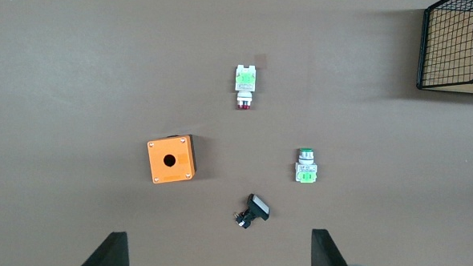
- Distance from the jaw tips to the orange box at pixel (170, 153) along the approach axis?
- 0.390 m forward.
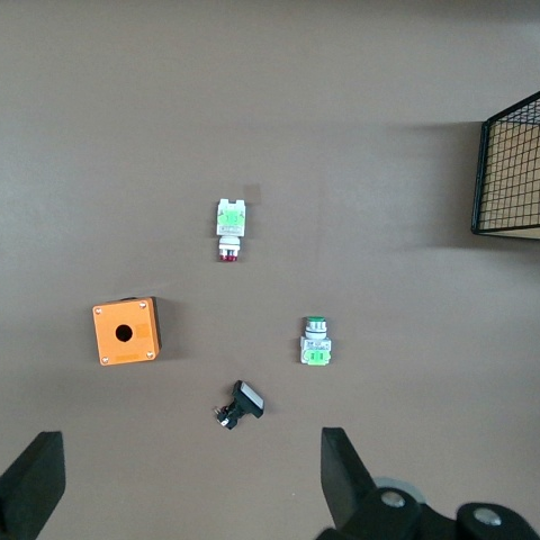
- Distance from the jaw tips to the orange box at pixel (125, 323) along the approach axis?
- 0.388 m forward.
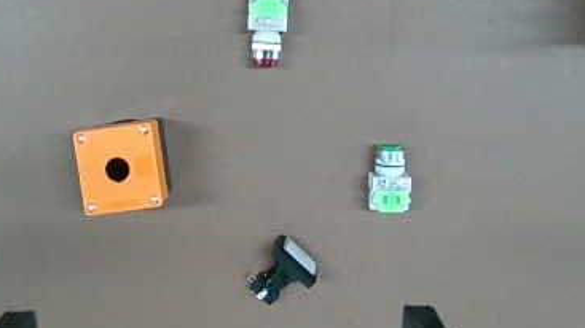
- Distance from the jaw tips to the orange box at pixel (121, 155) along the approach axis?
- 0.389 m forward.
